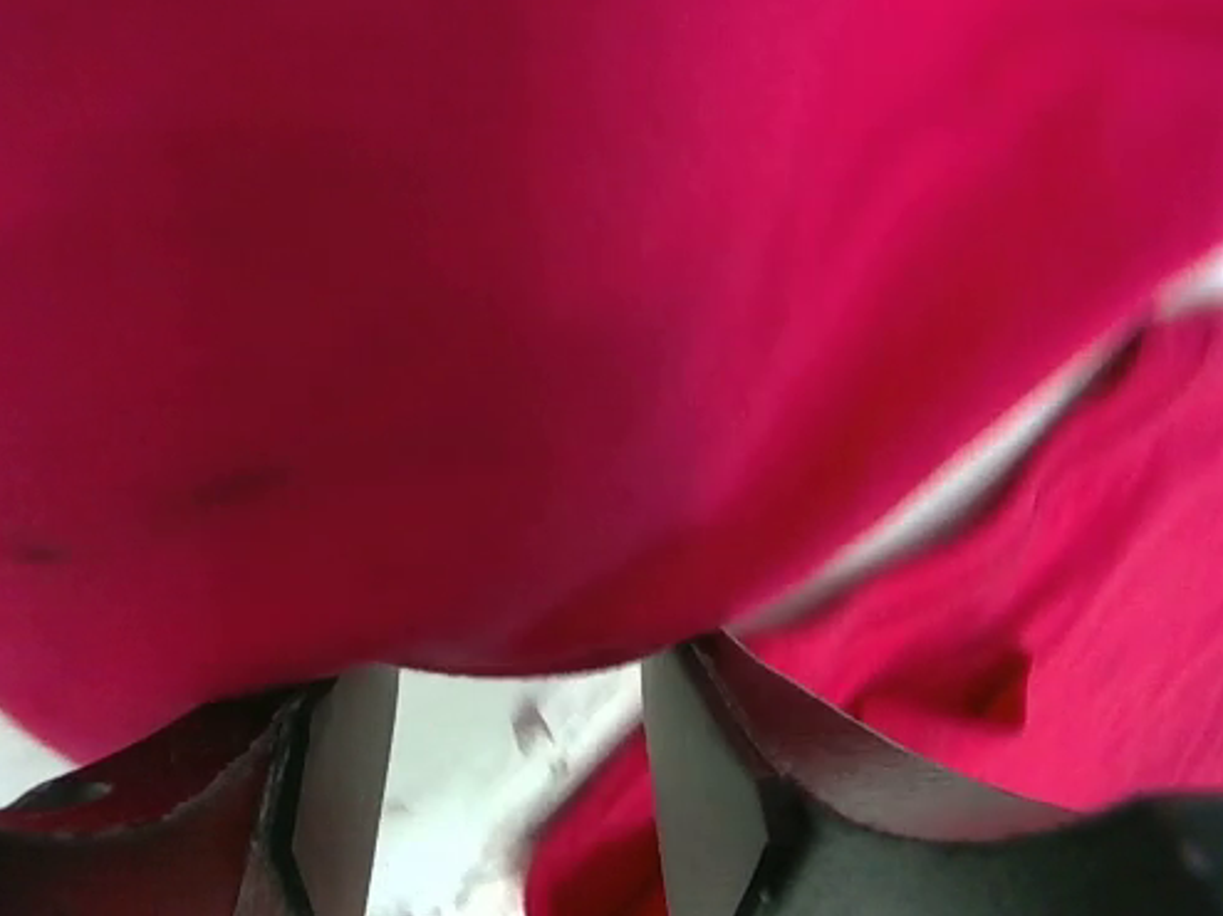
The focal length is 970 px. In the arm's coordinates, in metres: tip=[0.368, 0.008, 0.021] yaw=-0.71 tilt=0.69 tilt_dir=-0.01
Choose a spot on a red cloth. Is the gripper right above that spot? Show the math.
Red cloth: pixel (251, 288)
Going straight down, the gripper lands at: (510, 610)
Gap right in the image ≈ -0.031 m
Gap up in the image ≈ 0.053 m
Image right, in the arm's axes = (cos(yaw), sin(yaw)) = (cos(-0.71), sin(-0.71)) = (0.758, -0.652)
Image up, in the arm's axes = (-sin(yaw), cos(yaw)) = (0.652, 0.758)
Move = gap right × image right + gap up × image up = -0.031 × (0.758, -0.652) + 0.053 × (0.652, 0.758) = (0.011, 0.060) m
New position = tip + move = (0.368, 0.008) + (0.011, 0.060) = (0.379, 0.068) m
Length of the move = √(0.011² + 0.060²) = 0.061 m
Lined up (within 0.02 m)? 0.061 ≥ 0.02, so no
